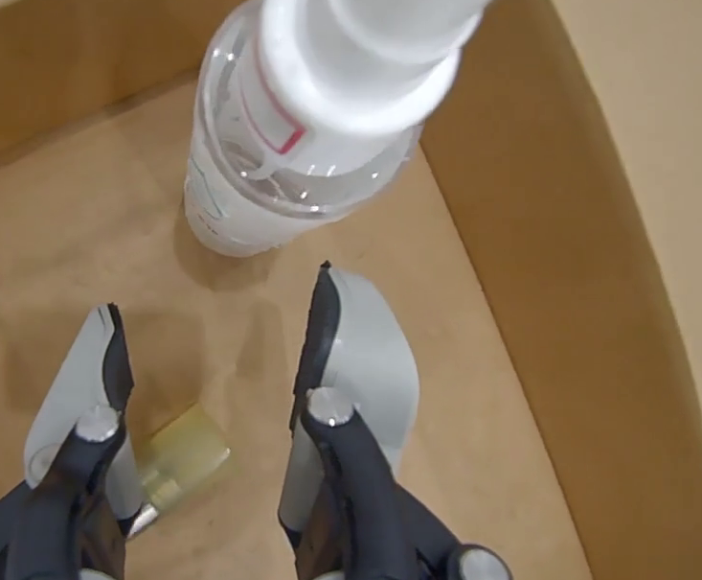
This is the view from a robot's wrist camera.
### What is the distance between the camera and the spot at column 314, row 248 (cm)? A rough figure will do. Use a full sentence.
Measured from the camera, the spot at column 314, row 248 is 18 centimetres away.

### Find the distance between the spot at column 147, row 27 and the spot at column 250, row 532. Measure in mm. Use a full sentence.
The straight-line distance between the spot at column 147, row 27 and the spot at column 250, row 532 is 176 millimetres.

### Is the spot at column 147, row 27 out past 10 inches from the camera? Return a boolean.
False

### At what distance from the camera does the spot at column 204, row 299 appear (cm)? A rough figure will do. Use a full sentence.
The camera sees the spot at column 204, row 299 at a depth of 16 centimetres.

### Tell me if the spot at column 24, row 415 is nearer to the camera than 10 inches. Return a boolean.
True

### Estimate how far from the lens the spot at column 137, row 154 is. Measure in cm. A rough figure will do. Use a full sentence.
In this image, the depth of the spot at column 137, row 154 is roughly 15 centimetres.

